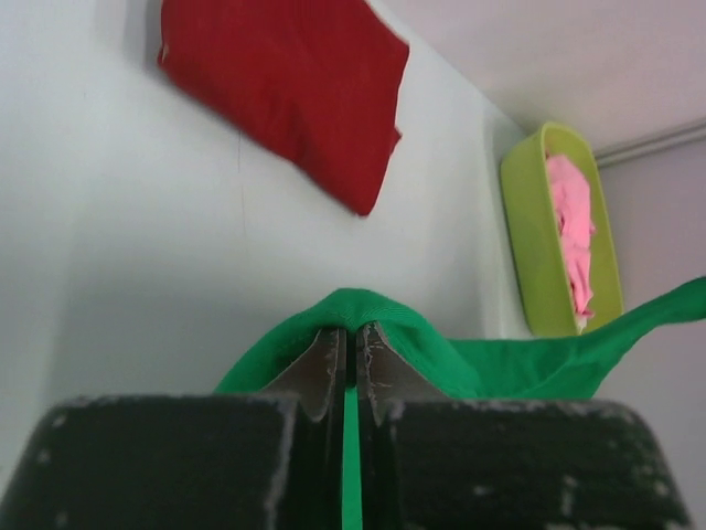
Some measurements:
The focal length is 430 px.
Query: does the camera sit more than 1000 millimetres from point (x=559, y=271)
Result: no
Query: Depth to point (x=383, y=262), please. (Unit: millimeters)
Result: Seen from the camera, point (x=383, y=262) lies at a depth of 444 millimetres.
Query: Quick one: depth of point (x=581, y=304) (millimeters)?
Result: The depth of point (x=581, y=304) is 702 millimetres.
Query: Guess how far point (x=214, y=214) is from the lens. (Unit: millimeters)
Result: The distance from the camera to point (x=214, y=214) is 317 millimetres.
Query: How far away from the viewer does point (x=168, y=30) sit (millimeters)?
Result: Looking through the camera, point (x=168, y=30) is about 277 millimetres away.
